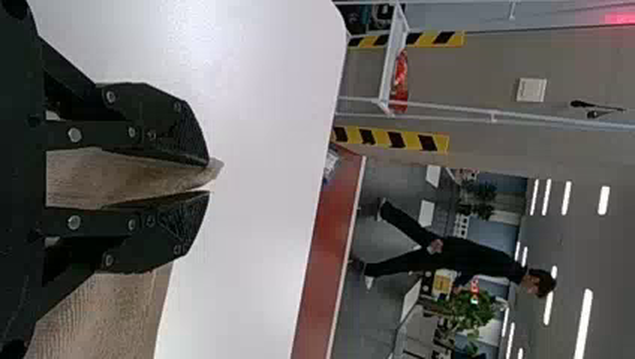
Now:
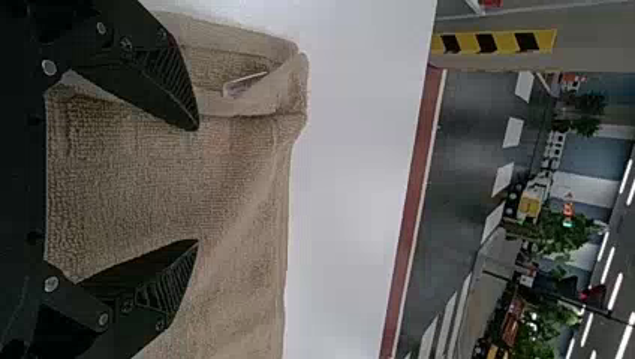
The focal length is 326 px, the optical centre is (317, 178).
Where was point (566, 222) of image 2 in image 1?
[474, 299]
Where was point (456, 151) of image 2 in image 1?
[376, 232]
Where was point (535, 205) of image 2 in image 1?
[447, 283]
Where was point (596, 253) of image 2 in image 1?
[500, 329]
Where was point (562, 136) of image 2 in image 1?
[466, 219]
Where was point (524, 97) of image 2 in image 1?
[434, 184]
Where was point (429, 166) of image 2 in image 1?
[349, 245]
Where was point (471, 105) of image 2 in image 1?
[388, 188]
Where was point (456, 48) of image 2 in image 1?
[371, 141]
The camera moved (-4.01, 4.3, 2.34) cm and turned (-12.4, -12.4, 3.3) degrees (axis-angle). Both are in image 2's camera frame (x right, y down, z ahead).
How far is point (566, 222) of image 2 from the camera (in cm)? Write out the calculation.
Match in image 1: (474, 299)
Lens distortion: small
Corrected for the turn = (474, 299) rotated by (12.4, 12.4, -3.3) degrees = (566, 223)
Shift in y = 223 − 222 = 1 px, too small to triangulate
Depth by eye ≈ 753.3 cm
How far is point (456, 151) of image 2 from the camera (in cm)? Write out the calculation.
Match in image 1: (376, 232)
Lens distortion: small
Corrected for the turn = (376, 232) rotated by (12.4, 12.4, -3.3) degrees = (453, 156)
Shift in y = 156 − 151 = 5 px, too small to triangulate
Depth by eye ≈ 354.8 cm
